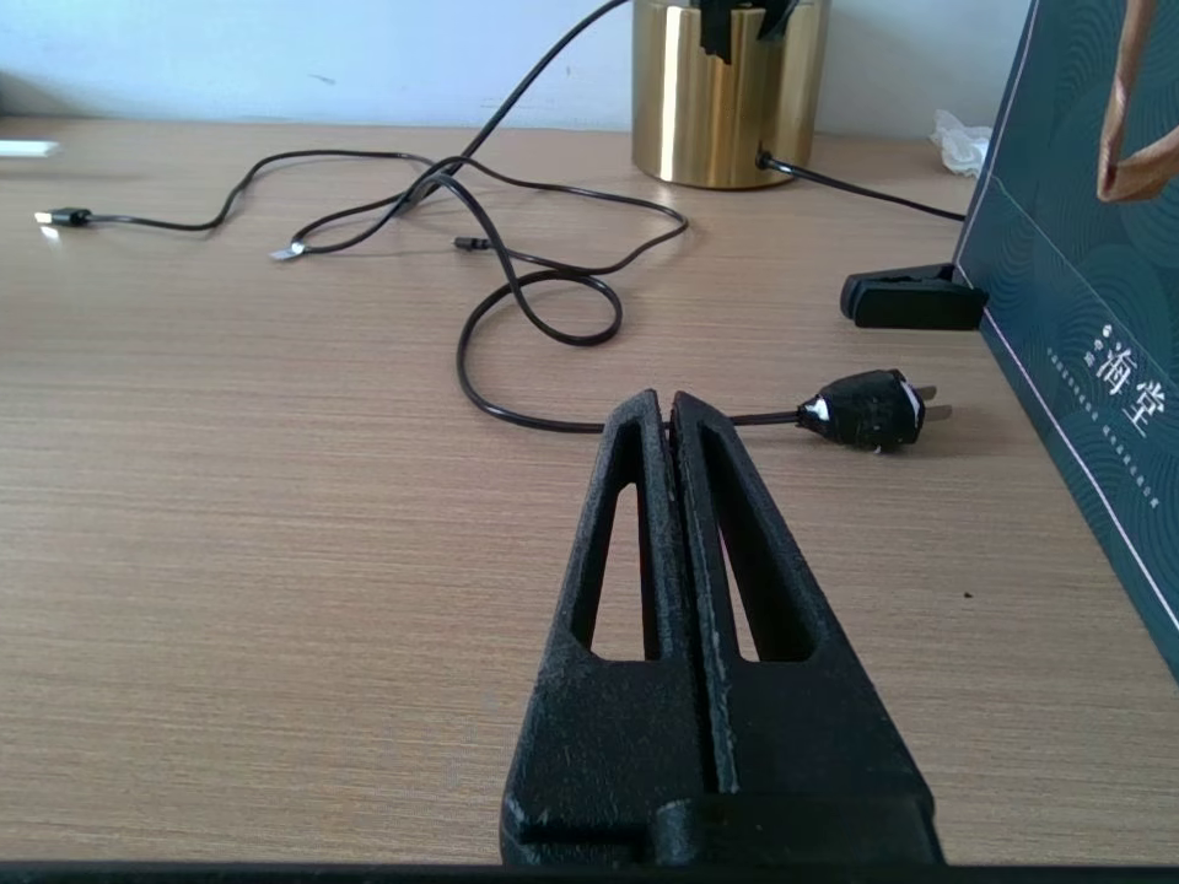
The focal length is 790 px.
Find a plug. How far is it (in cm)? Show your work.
Position in the image: (871, 413)
Edge pixels: (863, 374), (883, 451)
Size in the image = √((883 − 863)² + (451 − 374)²) = 80 px
Real size ≈ 3.0 cm
Distance = focal length × real size / size in the image = 790 × 3.0 / 80 = 29.6 cm
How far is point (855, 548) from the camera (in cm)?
26.5
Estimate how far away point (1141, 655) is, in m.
0.233
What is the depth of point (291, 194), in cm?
48.6
